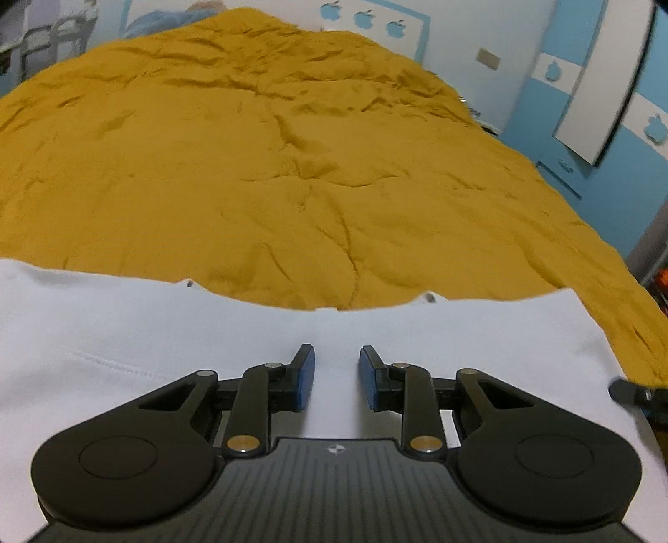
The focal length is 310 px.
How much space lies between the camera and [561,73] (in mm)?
1194

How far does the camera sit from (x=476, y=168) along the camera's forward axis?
0.487 metres

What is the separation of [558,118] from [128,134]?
80.51 inches

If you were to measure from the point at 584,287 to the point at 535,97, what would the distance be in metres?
1.951

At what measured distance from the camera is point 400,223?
0.275m

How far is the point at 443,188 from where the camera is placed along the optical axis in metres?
0.362

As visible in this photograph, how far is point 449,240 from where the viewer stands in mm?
274

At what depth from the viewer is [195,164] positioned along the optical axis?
280 millimetres

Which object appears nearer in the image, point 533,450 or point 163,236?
point 533,450

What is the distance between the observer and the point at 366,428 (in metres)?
0.129

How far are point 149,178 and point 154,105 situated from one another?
306mm

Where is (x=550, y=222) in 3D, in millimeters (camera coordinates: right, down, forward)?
(352, -95, 412)

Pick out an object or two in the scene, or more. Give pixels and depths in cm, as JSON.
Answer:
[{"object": "white garment", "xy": [167, 334], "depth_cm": 13.5}, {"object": "mustard quilt", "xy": [292, 167], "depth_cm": 31.7}]

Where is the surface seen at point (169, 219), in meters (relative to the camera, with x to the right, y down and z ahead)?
(-0.126, -0.047, 0.212)

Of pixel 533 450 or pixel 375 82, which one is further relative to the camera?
pixel 375 82

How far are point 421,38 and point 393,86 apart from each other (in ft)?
2.742

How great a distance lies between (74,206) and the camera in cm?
19.3
